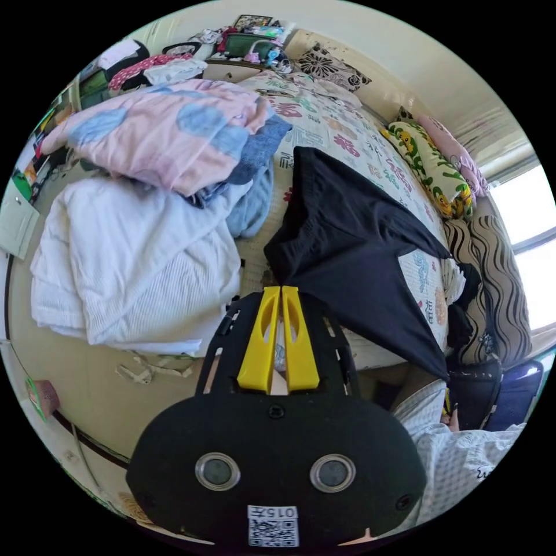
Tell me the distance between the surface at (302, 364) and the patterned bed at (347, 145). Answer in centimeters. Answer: 71.1 centimeters
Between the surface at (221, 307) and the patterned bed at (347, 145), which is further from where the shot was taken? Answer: The patterned bed at (347, 145)
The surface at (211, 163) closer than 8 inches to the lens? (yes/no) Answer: Yes
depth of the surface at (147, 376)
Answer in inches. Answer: 18.8 inches
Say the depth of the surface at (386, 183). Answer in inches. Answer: 18.3 inches
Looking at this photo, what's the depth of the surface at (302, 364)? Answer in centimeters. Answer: 6.8 centimeters
